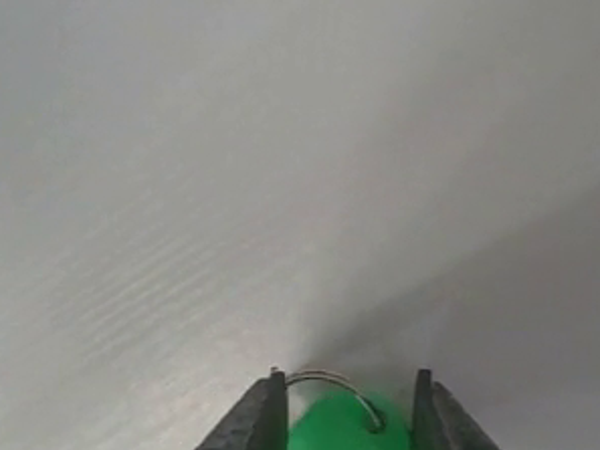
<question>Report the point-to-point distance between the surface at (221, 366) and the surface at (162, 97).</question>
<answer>5.0 centimeters.</answer>
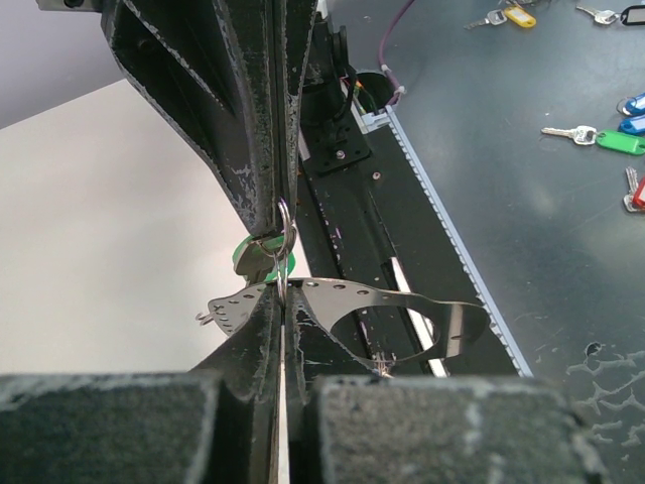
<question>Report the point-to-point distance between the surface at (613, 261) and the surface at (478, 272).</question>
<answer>12.1 centimeters.</answer>
